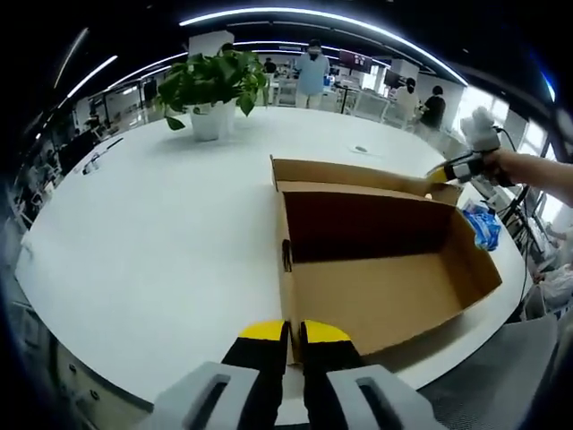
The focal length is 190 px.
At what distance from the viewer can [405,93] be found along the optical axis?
204.5cm

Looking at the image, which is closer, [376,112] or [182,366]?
[182,366]

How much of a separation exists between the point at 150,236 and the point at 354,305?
311 mm

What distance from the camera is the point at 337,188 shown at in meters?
0.323

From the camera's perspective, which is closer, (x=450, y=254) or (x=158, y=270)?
(x=158, y=270)

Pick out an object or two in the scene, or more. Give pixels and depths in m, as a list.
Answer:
- white counter [152, 233]: 0.242 m

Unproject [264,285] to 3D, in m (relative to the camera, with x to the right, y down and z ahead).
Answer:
(-0.036, 0.060, 0.214)

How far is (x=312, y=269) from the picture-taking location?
219 millimetres

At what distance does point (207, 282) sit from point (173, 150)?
0.468m

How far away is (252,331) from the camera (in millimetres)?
90

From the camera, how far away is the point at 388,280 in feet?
0.707

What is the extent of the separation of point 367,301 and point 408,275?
83mm

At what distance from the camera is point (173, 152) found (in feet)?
1.424

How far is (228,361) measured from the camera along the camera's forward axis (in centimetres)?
6.3

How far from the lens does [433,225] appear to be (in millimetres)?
240

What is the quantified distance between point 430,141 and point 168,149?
156.79 inches

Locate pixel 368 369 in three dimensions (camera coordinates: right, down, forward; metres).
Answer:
(0.028, 0.053, 0.056)

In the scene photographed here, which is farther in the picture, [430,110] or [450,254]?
[430,110]
